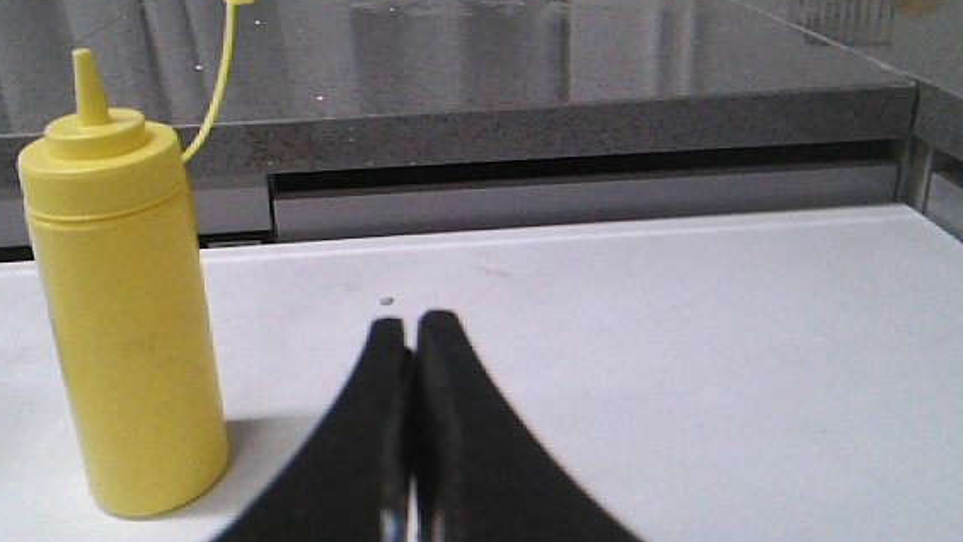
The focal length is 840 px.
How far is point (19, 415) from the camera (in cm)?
44.0
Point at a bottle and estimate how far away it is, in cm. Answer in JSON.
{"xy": [113, 229], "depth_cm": 32.0}
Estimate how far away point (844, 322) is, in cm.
47.7
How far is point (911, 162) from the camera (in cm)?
60.5
